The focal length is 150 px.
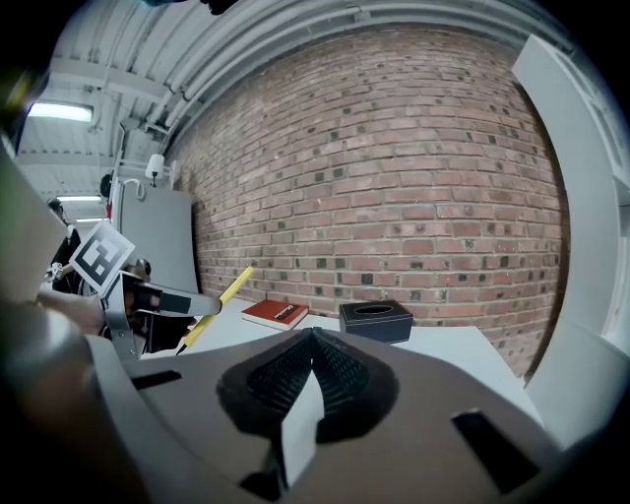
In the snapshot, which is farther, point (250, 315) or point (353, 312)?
point (250, 315)

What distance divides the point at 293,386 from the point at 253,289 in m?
0.750

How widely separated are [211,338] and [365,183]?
0.785 m

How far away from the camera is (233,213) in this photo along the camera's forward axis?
0.766 metres

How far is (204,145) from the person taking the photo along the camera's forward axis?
0.893m

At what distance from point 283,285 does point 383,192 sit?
1.863ft

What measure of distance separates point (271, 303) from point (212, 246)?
60.4 centimetres

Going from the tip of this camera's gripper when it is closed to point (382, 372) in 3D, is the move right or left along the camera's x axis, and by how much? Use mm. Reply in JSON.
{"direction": "right", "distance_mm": 37}

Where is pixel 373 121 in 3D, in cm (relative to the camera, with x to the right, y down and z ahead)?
(22.7, -51.0, 44.5)

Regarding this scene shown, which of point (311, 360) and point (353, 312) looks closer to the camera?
point (311, 360)

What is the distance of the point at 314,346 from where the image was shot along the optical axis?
0.328 ft

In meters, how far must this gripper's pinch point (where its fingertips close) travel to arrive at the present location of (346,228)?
0.466

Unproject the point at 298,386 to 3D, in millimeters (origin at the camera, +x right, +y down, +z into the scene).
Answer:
(-12, 96, 85)

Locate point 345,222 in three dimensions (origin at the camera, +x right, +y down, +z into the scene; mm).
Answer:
(109, -109, 534)

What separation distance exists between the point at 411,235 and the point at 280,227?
1.724ft

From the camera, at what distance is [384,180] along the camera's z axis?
18.24 inches

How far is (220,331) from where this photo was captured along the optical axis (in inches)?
18.61

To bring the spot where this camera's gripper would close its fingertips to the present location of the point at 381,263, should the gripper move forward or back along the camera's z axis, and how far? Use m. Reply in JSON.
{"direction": "forward", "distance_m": 0.388}

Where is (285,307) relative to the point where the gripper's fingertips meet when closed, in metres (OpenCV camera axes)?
(-0.119, 0.185, 0.505)

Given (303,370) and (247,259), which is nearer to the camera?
(303,370)

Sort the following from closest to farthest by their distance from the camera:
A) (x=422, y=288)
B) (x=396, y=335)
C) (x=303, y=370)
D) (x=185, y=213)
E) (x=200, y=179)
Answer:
1. (x=303, y=370)
2. (x=396, y=335)
3. (x=422, y=288)
4. (x=185, y=213)
5. (x=200, y=179)

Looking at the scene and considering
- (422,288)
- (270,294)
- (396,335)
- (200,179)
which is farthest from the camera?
(200,179)

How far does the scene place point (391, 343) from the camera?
37.1cm

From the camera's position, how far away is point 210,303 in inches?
6.33

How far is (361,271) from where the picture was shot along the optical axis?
52.5 centimetres

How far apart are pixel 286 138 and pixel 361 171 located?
40.4 cm

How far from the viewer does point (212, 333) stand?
0.453 m
